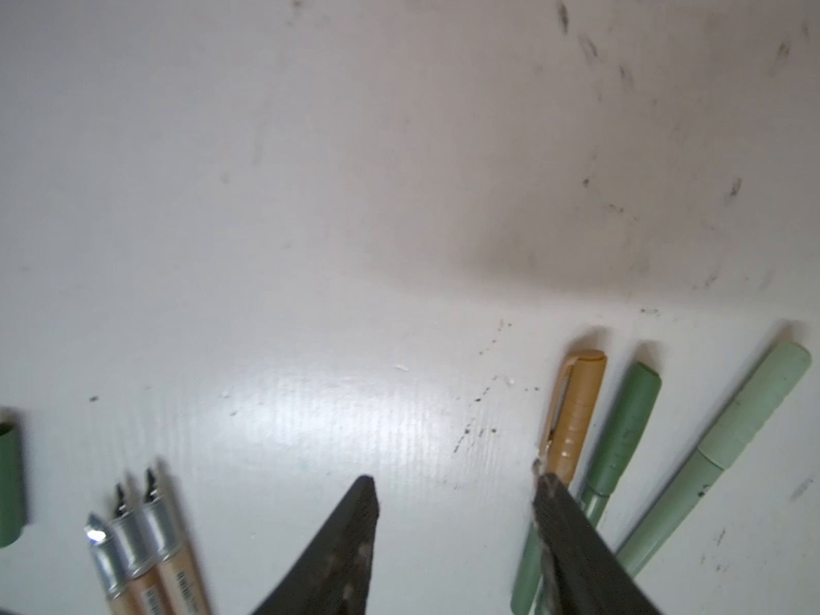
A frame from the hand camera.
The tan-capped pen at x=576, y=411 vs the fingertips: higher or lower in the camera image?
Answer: Higher
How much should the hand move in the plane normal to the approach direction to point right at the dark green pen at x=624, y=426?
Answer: Right by 74 mm; down by 25 mm
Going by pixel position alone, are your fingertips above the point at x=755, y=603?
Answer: Yes
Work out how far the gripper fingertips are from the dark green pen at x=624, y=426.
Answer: About 91 mm
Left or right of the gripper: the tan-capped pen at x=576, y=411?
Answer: Right
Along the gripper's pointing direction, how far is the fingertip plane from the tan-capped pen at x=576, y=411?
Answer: About 49 mm
